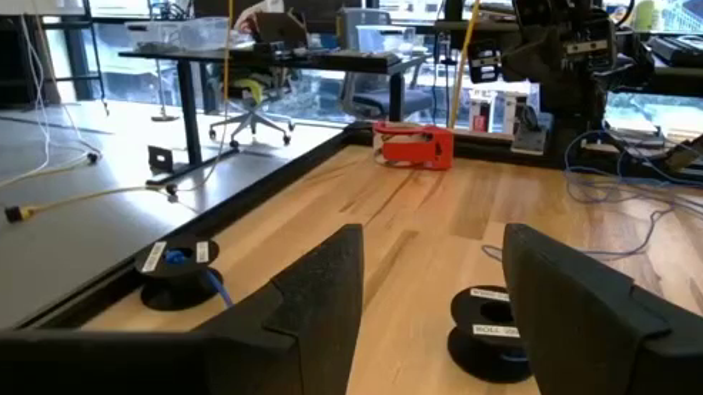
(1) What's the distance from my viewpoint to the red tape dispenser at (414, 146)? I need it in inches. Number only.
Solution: 27.5
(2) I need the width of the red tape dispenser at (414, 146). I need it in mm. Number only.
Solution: 65
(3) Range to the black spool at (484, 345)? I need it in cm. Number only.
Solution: 32.0
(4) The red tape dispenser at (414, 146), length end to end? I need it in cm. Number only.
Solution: 12.1
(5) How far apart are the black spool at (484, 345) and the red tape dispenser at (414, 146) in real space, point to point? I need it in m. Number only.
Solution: 0.409
